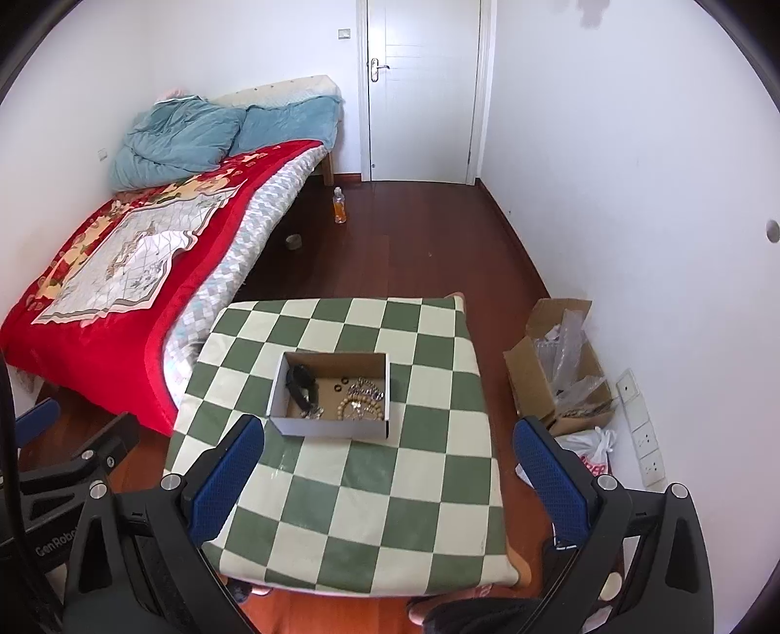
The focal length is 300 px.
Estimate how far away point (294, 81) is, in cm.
155.0
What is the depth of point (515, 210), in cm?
158.2
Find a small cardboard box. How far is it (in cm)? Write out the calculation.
Location: (329, 368)
Edge pixels: (328, 437), (329, 353)
Size in pixels = sqrt((329 - 328)**2 + (437 - 353)**2) = 84 px
Real size ~ 13.9 cm
Distance = focal length * real size / size in pixels = 300 * 13.9 / 84 = 49.6 cm
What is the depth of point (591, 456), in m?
0.605
